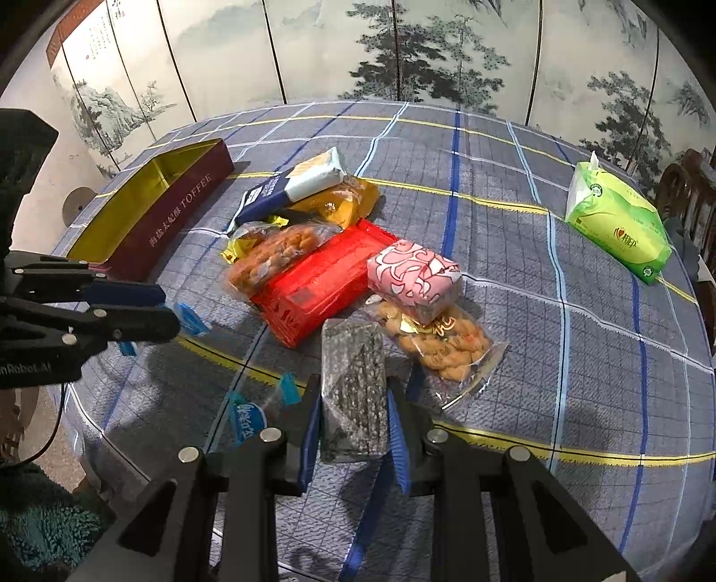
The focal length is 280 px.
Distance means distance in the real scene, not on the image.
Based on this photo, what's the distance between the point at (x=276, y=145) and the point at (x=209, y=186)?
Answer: approximately 0.129 meters
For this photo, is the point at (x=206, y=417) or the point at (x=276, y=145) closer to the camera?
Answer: the point at (x=206, y=417)
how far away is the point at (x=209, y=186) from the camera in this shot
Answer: approximately 0.289 meters
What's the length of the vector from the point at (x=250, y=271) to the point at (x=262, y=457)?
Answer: approximately 0.140 meters
